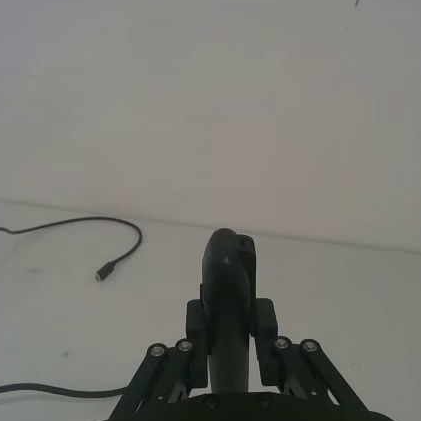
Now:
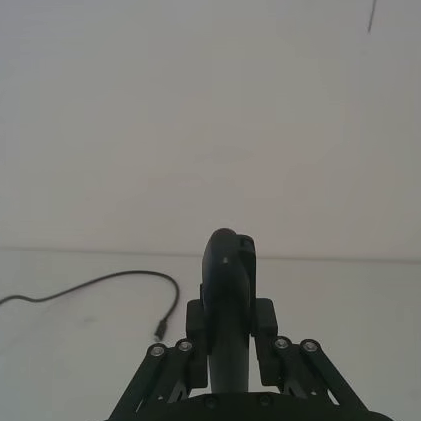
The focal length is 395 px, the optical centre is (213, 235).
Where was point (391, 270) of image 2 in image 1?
[349, 252]
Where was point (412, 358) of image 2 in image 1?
[360, 334]
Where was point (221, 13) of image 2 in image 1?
out of view
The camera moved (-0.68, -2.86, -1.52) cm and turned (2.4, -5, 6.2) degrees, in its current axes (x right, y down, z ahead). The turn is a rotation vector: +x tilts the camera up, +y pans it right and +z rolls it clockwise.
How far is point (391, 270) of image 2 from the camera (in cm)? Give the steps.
Match in image 1: (349, 252)
Lens distortion: small
Without the rotation = (349, 252) rotated by (-2.4, 5, -6.2) degrees = (391, 252)
Shift in y = 252 − 270 = -18 px
Pixels from centre = 252 − 235 = 17 px
Depth = (focal length × move down − pixels from centre × move ahead) / shift = (395 × (-2.86) − 17 × (-1.52)) / (-18) = (-1129.7 − (-25.84)) / (-18) = -1103.86 / (-18) = 61.3 cm
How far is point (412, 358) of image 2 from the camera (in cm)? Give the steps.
Match in image 1: (360, 334)
Lens distortion: small
Without the rotation = (360, 334) rotated by (-2.4, 5, -6.2) degrees = (414, 337)
Shift in y = 337 − 358 = -21 px
Pixels from centre = 337 − 235 = 102 px
Depth = (focal length × move down − pixels from centre × move ahead) / shift = (395 × (-2.86) − 102 × (-1.52)) / (-21) = (-1129.7 − (-155.04)) / (-21) = -974.66 / (-21) = 46.4 cm
